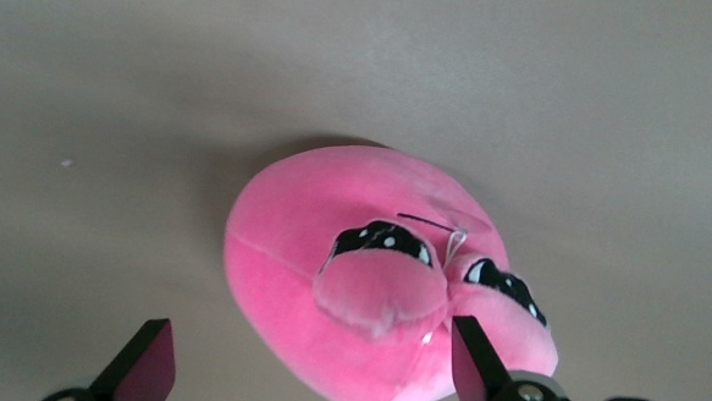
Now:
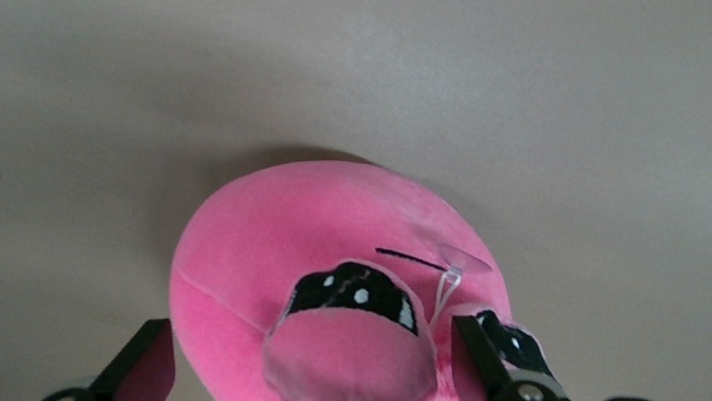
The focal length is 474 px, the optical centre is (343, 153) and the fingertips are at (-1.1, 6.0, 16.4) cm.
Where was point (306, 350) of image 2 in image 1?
[350, 277]
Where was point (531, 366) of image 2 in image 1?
[520, 299]
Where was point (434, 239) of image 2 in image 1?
[444, 206]
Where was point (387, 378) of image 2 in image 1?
[411, 295]
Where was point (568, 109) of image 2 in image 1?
[562, 100]
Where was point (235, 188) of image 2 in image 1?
[277, 168]
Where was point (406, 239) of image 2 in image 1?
[421, 206]
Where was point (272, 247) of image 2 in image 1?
[314, 213]
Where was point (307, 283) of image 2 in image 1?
[345, 235]
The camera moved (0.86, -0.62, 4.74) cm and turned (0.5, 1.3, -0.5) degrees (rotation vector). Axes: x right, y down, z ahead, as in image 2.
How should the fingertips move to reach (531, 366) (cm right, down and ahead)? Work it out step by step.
Same point in image 1: (520, 299)
Lens distortion: small
Without the rotation = (520, 299) rotated by (-0.5, -1.3, 0.5) degrees = (507, 304)
Shift in y = 304 - 366 = -62 px
Pixels from centre = 304 - 153 = 151 px
Depth = (focal length * move down - pixels from centre * move ahead) / shift = (474 * (-0.62) - 151 * 4.74) / (-62) = (-293.88 - 715.74) / (-62) = -1009.62 / (-62) = 16.3 cm
Right of the camera = (x - centre x) * depth / focal length = (531 - 343) * 16.3 / 474 = 6.5 cm
Down from the camera = (y - centre y) * depth / focal length = (366 - 153) * 16.3 / 474 = 7.3 cm
Offset = (right, down, depth) - fingertips = (6.5, 7.3, 16.3) - (-1.1, 6.0, 16.4) = (7.6, 1.3, -0.1) cm
Would the fingertips close on that exact spot? no
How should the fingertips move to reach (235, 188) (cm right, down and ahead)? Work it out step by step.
Same point in image 1: (277, 168)
Lens distortion: small
Without the rotation = (277, 168) rotated by (-0.5, -1.3, 0.5) degrees = (266, 172)
Shift in x = 266 - 235 = 31 px
Pixels from centre = 266 - 343 = -77 px
Depth = (focal length * move right - pixels from centre * move ahead) / shift = (474 * 0.86 - (-77) * 4.74) / 31 = (407.64 - (-364.98)) / 31 = 772.62 / 31 = 24.9 cm
Right of the camera = (x - centre x) * depth / focal length = (235 - 343) * 24.9 / 474 = -5.7 cm
Down from the camera = (y - centre y) * depth / focal length = (188 - 153) * 24.9 / 474 = 1.8 cm
Offset = (right, down, depth) - fingertips = (-5.7, 1.8, 24.9) - (-1.1, 6.0, 16.4) = (-4.6, -4.2, 8.5) cm
Would the fingertips close on that exact spot? no
